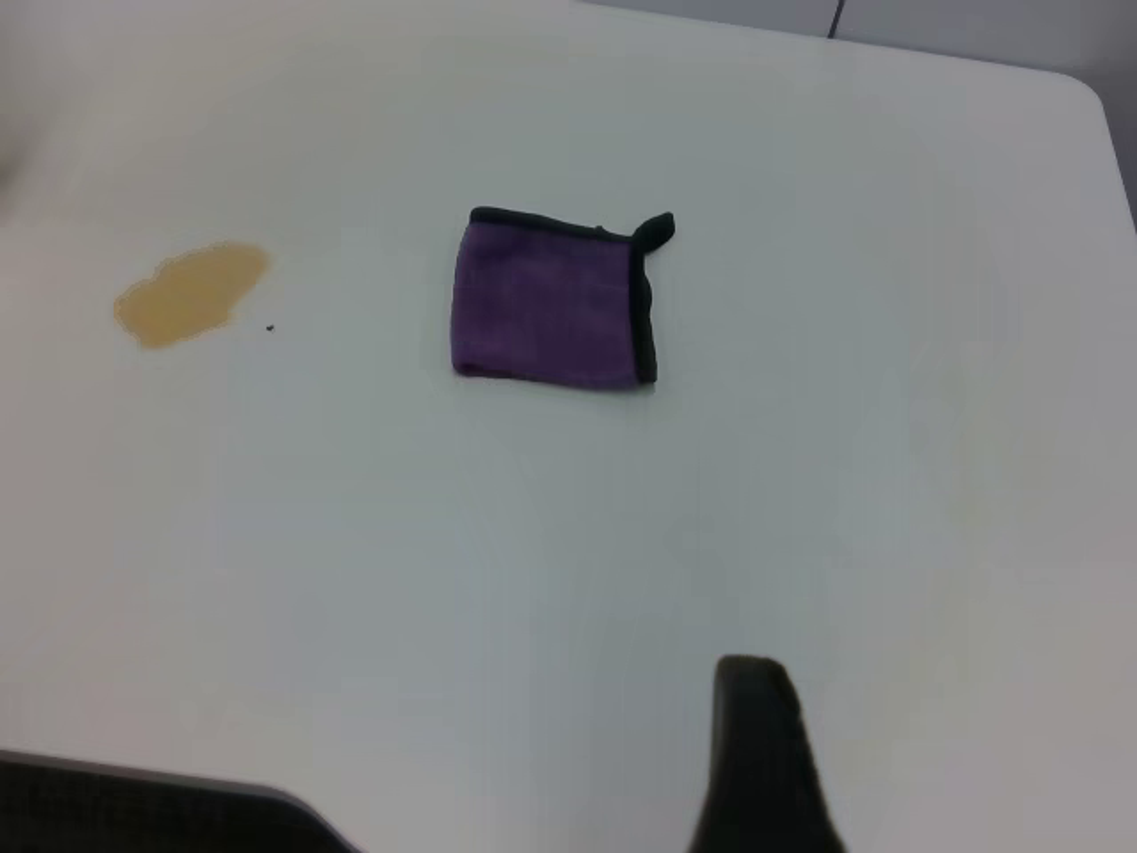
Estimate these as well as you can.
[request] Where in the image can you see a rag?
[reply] (553, 299)
